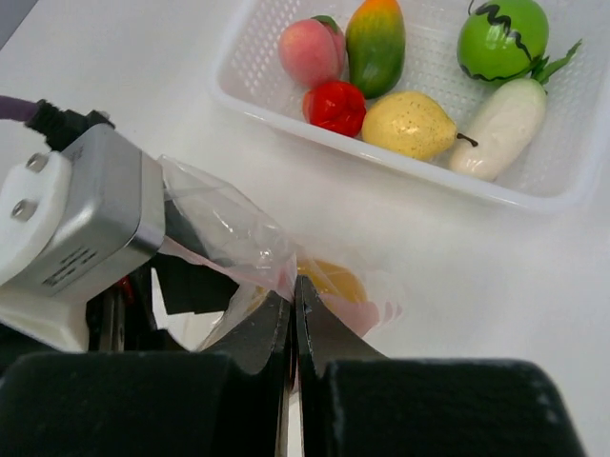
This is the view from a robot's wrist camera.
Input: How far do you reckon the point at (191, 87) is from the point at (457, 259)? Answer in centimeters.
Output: Approx. 38.5 cm
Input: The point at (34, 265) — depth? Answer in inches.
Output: Approx. 3.9 in
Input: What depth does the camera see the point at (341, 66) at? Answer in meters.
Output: Approx. 0.408 m
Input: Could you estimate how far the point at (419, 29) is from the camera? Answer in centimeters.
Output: Approx. 44.9 cm
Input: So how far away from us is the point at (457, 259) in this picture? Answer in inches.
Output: Approx. 15.0 in
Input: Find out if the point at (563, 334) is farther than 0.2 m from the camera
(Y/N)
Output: Y
